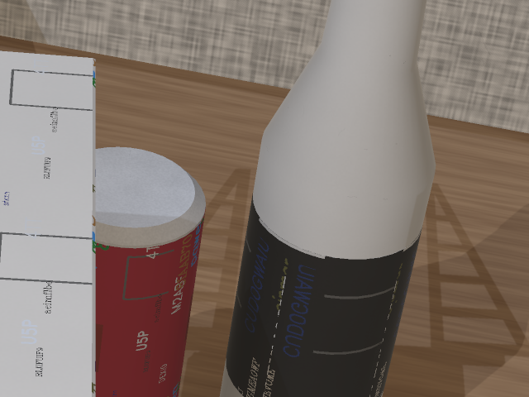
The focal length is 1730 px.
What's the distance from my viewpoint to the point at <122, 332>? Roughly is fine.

565 mm

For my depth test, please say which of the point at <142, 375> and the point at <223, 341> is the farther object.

the point at <223, 341>

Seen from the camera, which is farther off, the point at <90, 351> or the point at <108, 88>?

the point at <108, 88>

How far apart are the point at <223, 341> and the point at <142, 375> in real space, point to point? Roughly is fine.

138 mm

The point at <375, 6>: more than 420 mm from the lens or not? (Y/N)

Y

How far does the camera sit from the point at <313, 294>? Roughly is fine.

589 mm

